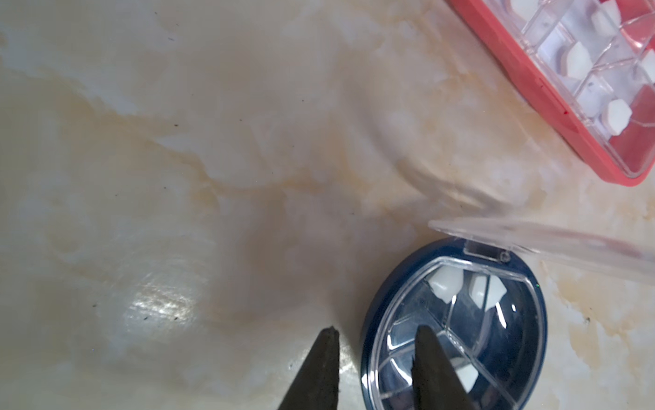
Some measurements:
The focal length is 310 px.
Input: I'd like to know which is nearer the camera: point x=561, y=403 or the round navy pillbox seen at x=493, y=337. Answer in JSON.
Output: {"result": "round navy pillbox seen at x=493, y=337"}
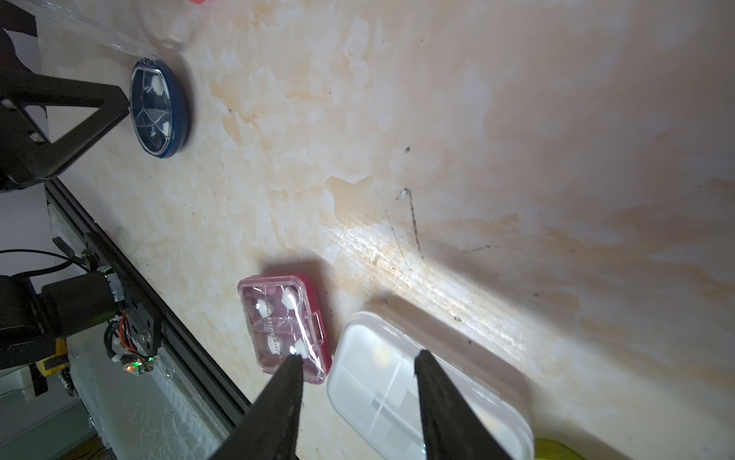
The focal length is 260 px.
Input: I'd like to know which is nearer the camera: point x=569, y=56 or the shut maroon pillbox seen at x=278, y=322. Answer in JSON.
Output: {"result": "point x=569, y=56"}
